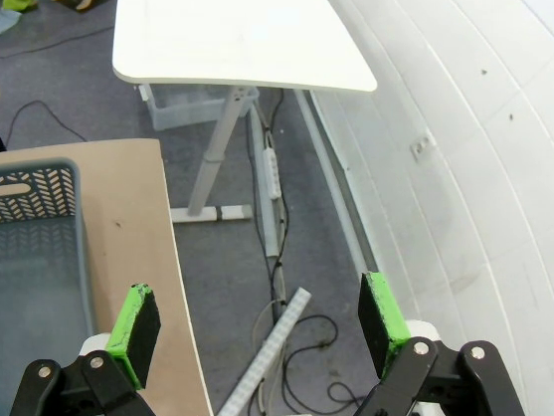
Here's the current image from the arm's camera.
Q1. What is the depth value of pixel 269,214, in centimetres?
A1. Roughly 158.4 cm from the viewpoint.

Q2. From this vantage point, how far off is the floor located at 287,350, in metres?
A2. Close to 1.349 m.

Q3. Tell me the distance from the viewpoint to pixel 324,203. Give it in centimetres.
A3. Somewhere near 172.8 cm.

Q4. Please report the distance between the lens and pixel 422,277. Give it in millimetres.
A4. Roughly 1349 mm from the viewpoint.

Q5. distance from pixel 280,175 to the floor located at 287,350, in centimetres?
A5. 80.4 cm or so.

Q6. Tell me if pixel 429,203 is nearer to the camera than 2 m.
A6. Yes

